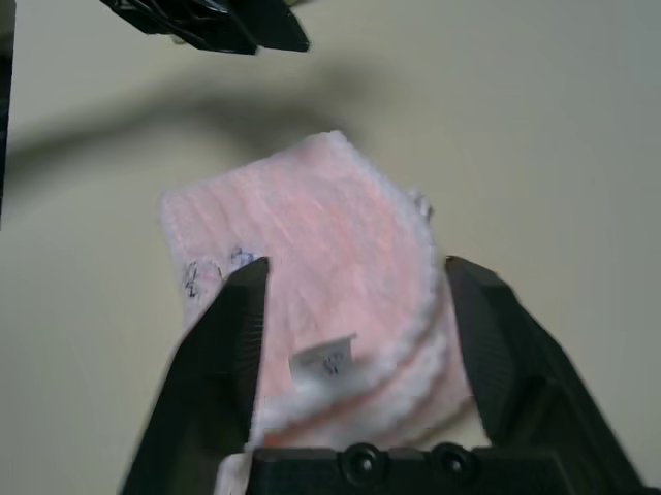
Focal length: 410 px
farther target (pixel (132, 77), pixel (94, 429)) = pixel (132, 77)
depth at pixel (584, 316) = 19.2cm
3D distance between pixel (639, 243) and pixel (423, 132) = 13.8cm
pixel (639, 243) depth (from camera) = 20.1cm
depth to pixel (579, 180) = 22.7cm
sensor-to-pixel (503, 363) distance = 9.6cm
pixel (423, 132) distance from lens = 27.3cm
